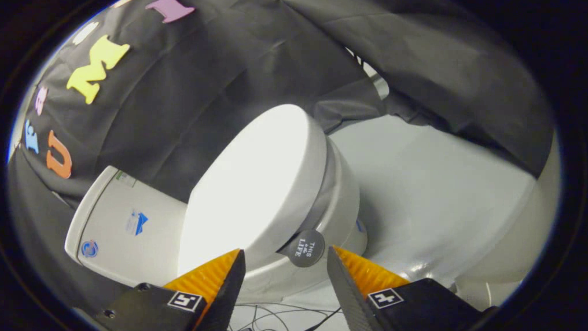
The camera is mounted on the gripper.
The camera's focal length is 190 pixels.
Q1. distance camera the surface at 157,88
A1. The camera is separated from the surface at 157,88 by 60.0 cm.

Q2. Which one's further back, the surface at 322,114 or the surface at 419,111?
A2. Of the surface at 322,114 and the surface at 419,111, the one sitting further away is the surface at 322,114.

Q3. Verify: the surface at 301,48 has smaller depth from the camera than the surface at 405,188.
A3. no

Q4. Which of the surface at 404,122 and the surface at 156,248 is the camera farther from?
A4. Ranking the surface at 404,122 and the surface at 156,248 by depth, the farther comes out as the surface at 404,122.

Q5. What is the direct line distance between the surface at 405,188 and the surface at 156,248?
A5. Taking depth into account, the surface at 405,188 and the surface at 156,248 are 65.0 cm apart.

